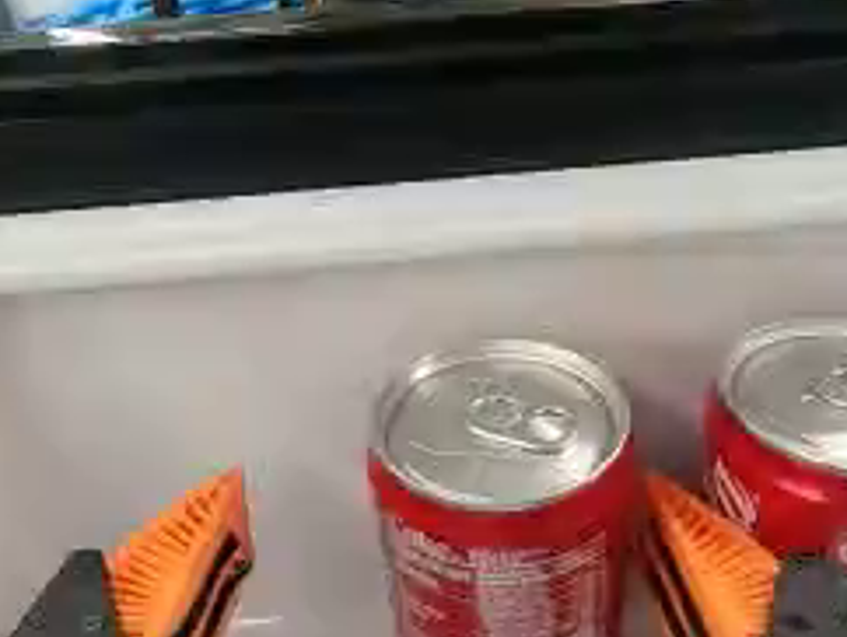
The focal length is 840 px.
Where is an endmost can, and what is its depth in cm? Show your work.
Pixel: (505, 582)
Edges: (389, 577), (638, 541)
Size in the image = √((638 - 389)² + (577 - 541)²) = 252 px
Physical size ≈ 5.3 cm
Depth = focal length · physical size / size in the image = 840 · 5.3 / 252 = 17.7 cm
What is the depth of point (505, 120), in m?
0.168
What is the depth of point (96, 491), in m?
0.201
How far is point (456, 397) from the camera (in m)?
0.176
